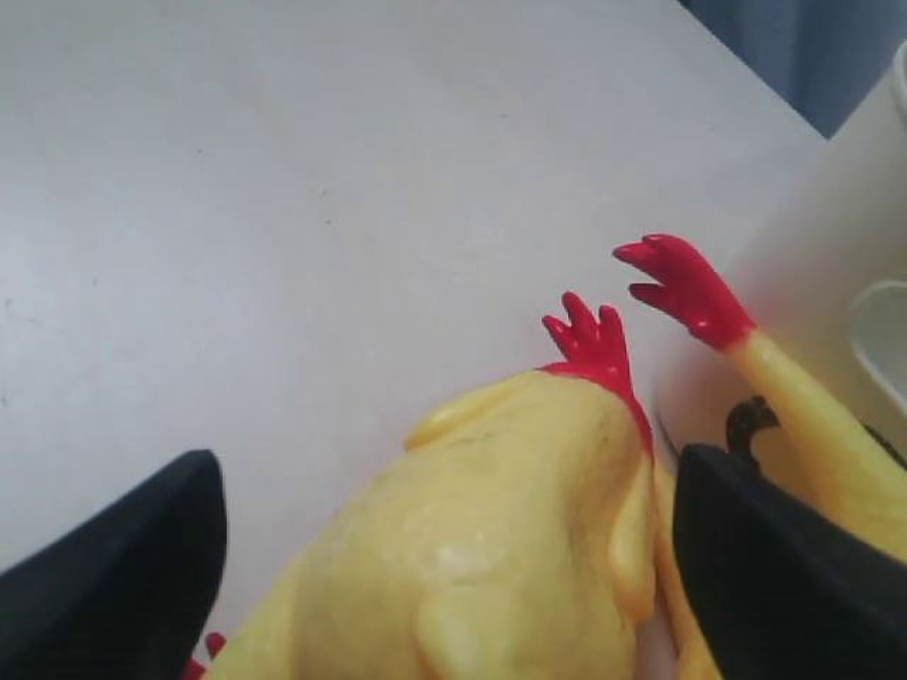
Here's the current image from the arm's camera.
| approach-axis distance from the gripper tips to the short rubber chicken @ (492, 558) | 0.5 cm. |
